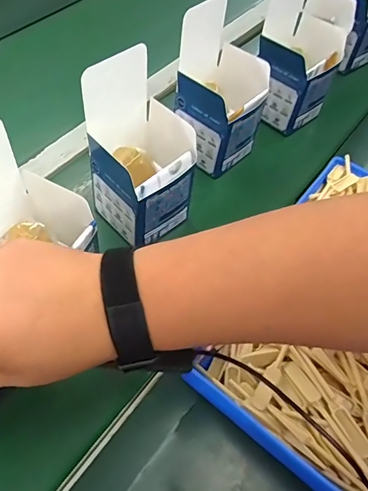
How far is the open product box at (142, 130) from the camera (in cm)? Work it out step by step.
Opposite edges: (133, 45), (155, 242)
Real size: about 20.3 cm
Apparent size = sqrt((155 - 133)^2 + (242 - 45)^2) = 198 px
Focal length: about 420 px
Depth = focal length * real size / apparent size = 420 * 20.3 / 198 = 43.1 cm
